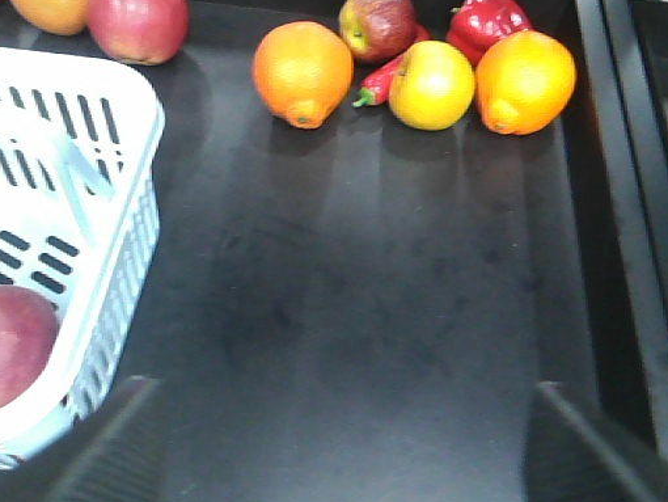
[request] What's the approach-axis offset to the basket handle @ (50, 143) from the fingertips, in centimeters? Number only.
[reply] 23.2
[request] How do I reposition the tool tip sideways and up or down so it's aimed at the basket handle @ (50, 143), in centimeters?
[reply] 15.2 to the left / 0.8 up
